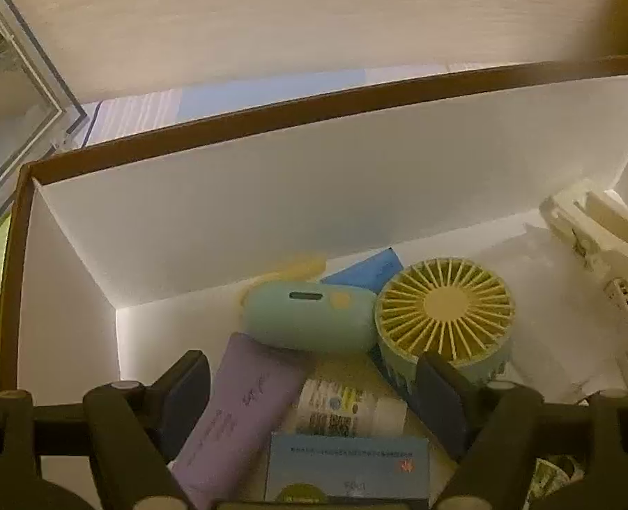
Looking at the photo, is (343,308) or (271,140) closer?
(271,140)

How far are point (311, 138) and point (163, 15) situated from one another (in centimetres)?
21.6

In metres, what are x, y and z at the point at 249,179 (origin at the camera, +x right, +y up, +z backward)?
(-0.028, 0.033, -0.224)

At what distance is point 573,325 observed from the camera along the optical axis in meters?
0.262

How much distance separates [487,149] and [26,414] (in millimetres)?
234

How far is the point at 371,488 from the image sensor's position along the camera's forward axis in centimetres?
18.6

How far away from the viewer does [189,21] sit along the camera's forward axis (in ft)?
1.166

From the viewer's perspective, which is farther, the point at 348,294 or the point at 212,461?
the point at 348,294

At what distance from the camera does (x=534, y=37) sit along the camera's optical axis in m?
0.397

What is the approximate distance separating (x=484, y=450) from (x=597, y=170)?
0.915ft

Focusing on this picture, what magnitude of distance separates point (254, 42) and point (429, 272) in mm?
245

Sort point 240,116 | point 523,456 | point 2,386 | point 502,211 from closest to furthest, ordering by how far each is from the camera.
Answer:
point 523,456 → point 2,386 → point 240,116 → point 502,211

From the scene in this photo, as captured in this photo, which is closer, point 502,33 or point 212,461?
point 212,461

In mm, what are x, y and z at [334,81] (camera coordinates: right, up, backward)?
(16, 139, -401)

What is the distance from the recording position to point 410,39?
392 millimetres

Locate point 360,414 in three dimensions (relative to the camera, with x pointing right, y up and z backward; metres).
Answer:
(0.020, -0.069, -0.218)

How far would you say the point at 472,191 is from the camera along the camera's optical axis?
274mm

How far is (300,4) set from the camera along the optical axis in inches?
14.09

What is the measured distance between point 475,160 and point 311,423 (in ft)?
0.496

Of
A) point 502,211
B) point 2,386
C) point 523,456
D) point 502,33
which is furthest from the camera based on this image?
point 502,33

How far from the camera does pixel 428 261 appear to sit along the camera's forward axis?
0.798 feet

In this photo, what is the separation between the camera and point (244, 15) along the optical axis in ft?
1.177

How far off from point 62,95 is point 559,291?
0.366 metres
